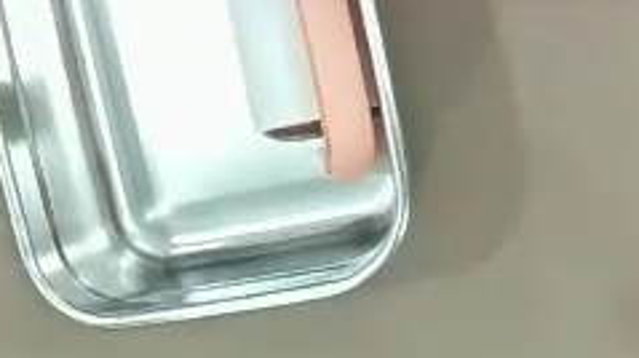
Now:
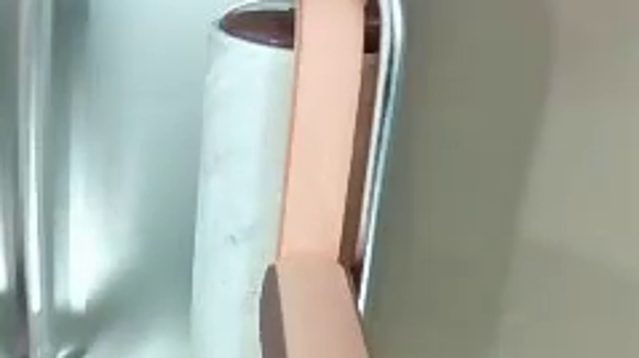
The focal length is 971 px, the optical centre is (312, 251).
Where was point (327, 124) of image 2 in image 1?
out of view
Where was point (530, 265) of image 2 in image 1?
out of view
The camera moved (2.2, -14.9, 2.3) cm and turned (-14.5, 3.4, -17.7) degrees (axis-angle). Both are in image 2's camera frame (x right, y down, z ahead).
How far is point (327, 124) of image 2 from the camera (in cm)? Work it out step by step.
In image 1: out of view, so can't triangulate
Depth ~ 18.8 cm
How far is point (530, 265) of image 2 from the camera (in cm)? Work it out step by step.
In image 1: out of view, so can't triangulate
Depth ~ 25.0 cm
